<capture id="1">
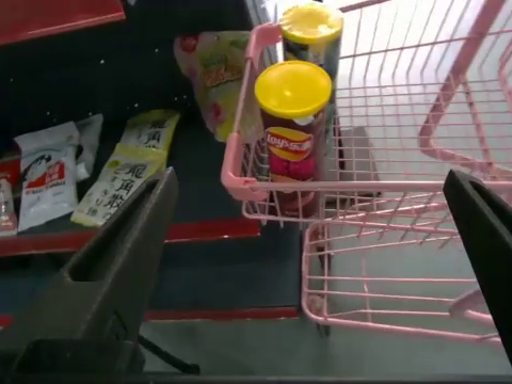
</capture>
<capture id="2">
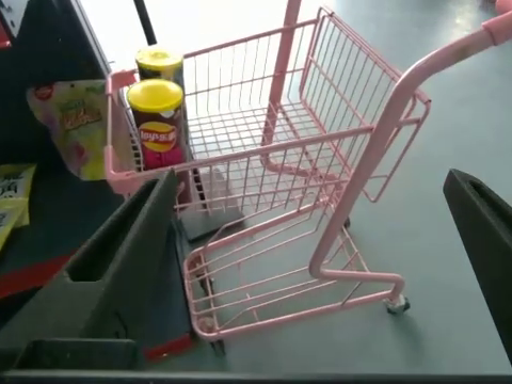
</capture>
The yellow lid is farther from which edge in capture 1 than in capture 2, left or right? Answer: left
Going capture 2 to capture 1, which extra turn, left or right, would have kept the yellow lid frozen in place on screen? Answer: right
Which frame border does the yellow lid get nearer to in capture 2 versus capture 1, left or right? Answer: left
